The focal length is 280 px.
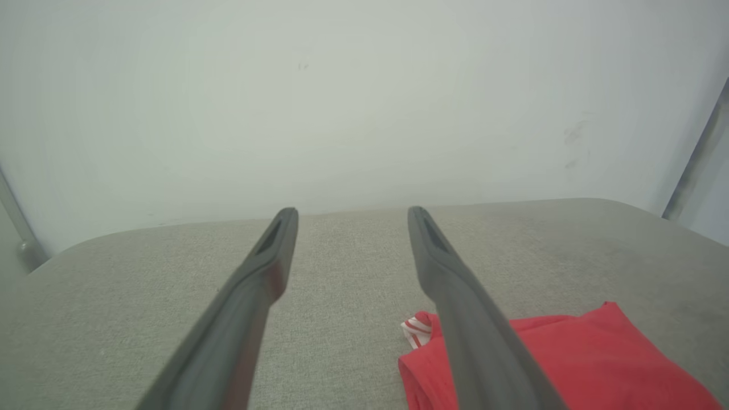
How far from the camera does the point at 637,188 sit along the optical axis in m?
0.895

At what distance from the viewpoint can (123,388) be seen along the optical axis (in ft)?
0.688

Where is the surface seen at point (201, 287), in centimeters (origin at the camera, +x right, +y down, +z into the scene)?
(-18.6, 10.7, 31.5)

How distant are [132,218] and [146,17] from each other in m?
0.435

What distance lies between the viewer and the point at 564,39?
0.659 meters

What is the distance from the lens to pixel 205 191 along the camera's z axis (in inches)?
25.35

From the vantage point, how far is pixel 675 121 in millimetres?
808

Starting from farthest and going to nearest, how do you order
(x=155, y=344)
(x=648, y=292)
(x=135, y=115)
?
(x=135, y=115)
(x=648, y=292)
(x=155, y=344)

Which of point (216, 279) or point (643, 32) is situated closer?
point (216, 279)

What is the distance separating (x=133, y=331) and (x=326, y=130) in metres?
0.491

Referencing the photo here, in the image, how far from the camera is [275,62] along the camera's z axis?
1.862 ft

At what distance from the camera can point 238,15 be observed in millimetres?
525

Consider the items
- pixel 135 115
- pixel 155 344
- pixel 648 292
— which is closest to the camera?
pixel 155 344

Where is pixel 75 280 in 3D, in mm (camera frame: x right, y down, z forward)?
(-362, 108, 330)

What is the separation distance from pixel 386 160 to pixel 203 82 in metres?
0.430

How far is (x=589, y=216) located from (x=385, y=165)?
16.84 inches

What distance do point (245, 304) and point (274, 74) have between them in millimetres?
599

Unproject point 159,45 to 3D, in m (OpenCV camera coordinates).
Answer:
(-0.394, -0.287, 0.518)

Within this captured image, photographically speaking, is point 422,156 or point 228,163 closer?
point 228,163

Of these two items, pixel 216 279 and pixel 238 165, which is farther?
pixel 238 165

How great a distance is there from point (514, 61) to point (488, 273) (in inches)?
21.99

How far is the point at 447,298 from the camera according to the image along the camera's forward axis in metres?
0.070

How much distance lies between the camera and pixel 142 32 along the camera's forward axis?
50.5cm
